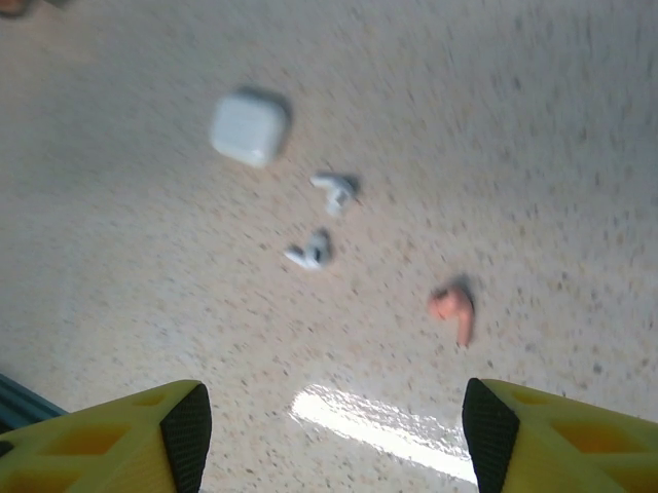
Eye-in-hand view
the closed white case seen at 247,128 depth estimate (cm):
26.3
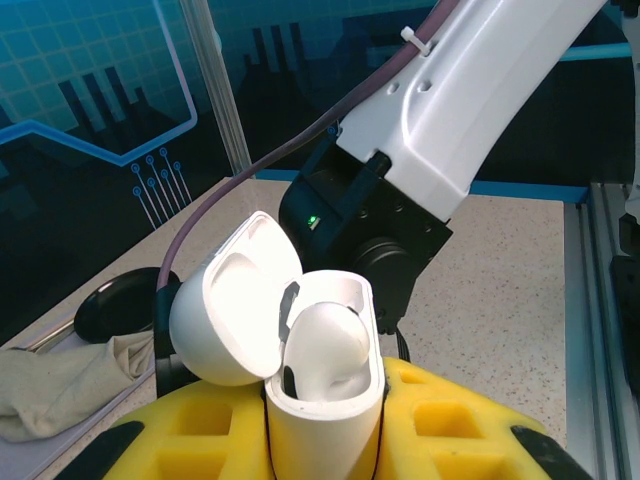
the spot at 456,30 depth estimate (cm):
16.5
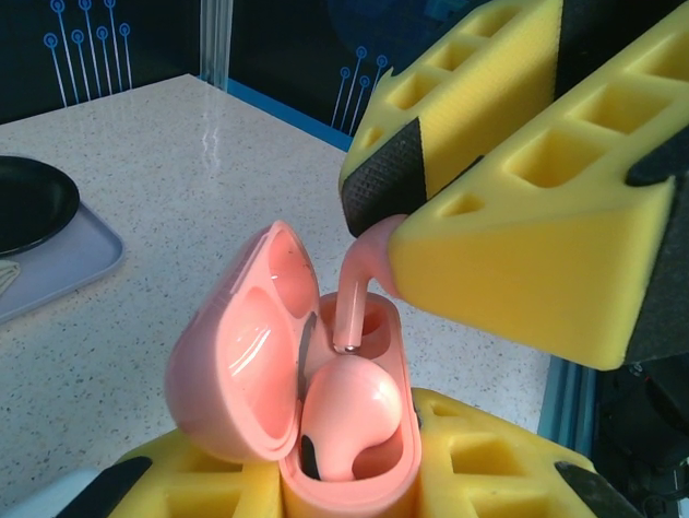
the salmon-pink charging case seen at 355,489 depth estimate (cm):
5.5
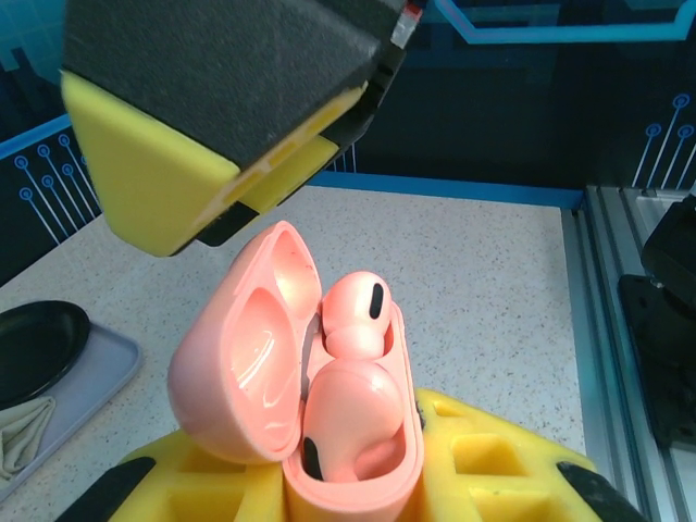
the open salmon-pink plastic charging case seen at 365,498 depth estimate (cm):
5.4
